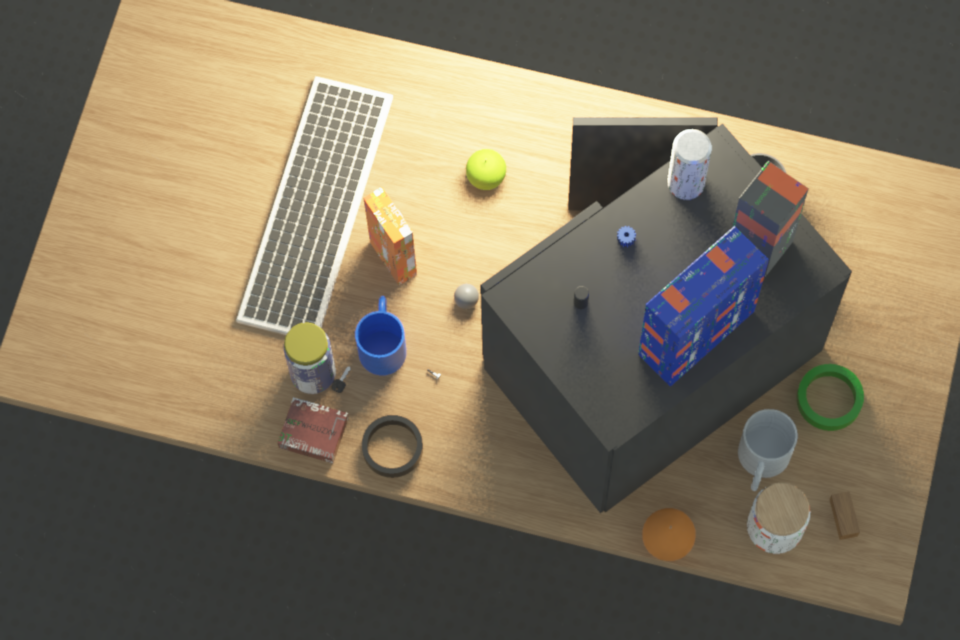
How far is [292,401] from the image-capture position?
365.5cm

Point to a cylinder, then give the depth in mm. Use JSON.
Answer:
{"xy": [581, 297], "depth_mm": 3347}

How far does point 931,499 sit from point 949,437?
127 mm

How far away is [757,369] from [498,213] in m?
0.533

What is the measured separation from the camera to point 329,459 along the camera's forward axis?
11.910 ft

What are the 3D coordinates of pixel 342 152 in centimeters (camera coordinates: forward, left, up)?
(380.6, 21.9, 26.7)

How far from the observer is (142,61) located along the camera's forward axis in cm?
388.4

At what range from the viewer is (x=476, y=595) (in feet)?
14.324

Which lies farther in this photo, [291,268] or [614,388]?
[291,268]

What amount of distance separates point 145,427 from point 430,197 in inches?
22.81

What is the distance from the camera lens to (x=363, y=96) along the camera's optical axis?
384.0 cm

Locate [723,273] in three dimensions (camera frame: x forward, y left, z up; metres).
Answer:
(3.181, -0.325, 0.062)

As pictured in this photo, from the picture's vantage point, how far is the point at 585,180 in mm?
3670

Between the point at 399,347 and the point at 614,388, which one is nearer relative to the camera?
the point at 614,388

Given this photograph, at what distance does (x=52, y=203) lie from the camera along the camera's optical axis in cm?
380.1

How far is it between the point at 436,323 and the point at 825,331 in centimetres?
60.2

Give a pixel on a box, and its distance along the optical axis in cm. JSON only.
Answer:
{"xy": [702, 306], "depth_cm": 316.6}

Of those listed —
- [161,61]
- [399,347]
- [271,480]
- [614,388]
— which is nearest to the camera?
[614,388]

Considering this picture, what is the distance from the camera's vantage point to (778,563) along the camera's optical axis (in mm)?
3586
